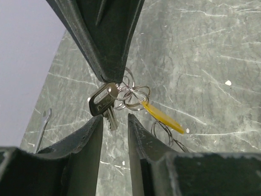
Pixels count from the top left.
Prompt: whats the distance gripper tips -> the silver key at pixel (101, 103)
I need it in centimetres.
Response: About 2.7 cm.

